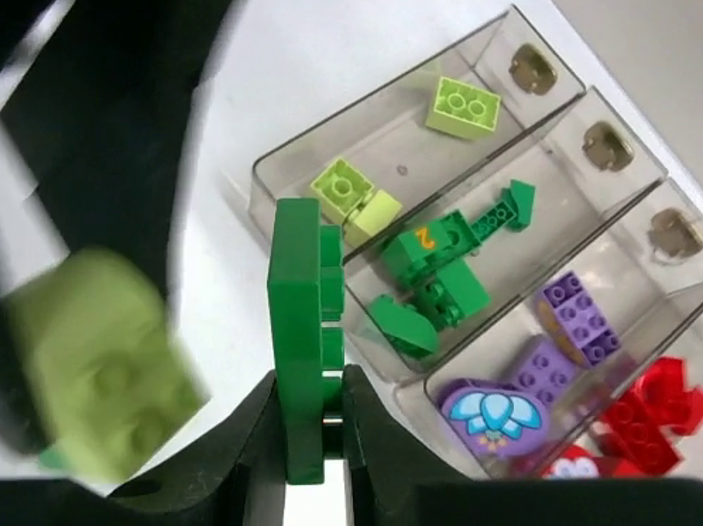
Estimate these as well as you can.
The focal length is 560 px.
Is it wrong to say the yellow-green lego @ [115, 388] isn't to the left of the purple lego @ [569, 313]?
yes
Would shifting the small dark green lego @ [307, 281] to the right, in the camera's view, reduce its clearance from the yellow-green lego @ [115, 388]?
no
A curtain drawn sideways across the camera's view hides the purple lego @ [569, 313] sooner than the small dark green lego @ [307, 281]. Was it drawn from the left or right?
right
